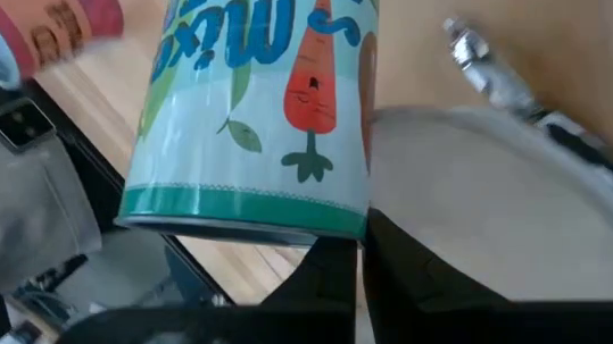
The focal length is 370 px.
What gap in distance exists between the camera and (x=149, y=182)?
3.22 inches

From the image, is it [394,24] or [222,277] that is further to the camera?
[222,277]

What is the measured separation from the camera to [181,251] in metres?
0.491

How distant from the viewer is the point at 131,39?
0.970 ft

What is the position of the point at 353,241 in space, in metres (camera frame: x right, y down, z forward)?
(0.011, 0.016, 0.083)

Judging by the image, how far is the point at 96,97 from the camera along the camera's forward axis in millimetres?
368

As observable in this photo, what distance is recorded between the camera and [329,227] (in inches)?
3.09

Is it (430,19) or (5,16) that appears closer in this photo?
(430,19)

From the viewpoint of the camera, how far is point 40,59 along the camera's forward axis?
0.244 meters

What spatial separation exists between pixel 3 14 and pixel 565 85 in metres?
0.310

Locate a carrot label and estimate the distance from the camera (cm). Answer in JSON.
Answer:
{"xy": [256, 89], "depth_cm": 8.0}

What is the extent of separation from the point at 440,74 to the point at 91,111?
0.352 metres

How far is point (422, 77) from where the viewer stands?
0.201 m

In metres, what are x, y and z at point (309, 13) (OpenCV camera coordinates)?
(0.001, -0.037, 0.086)

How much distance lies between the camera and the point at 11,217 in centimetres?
59.7

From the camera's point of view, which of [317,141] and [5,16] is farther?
[5,16]

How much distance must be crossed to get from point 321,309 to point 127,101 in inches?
14.27

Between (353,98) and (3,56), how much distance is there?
0.863ft
